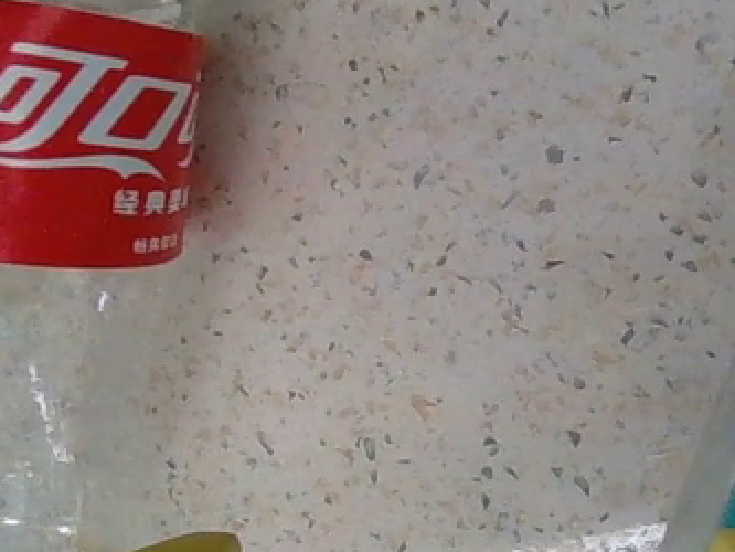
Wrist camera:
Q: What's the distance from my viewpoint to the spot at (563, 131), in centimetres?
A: I'd say 16.6 centimetres.
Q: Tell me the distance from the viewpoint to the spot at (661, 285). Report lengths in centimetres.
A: That's 16.2 centimetres.
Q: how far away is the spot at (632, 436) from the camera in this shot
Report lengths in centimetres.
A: It's 16.9 centimetres away.
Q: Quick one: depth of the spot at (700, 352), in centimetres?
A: The camera is 16.1 centimetres from the spot at (700, 352).
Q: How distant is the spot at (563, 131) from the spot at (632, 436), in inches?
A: Around 2.4 inches.
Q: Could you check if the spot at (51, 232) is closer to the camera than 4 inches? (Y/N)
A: N
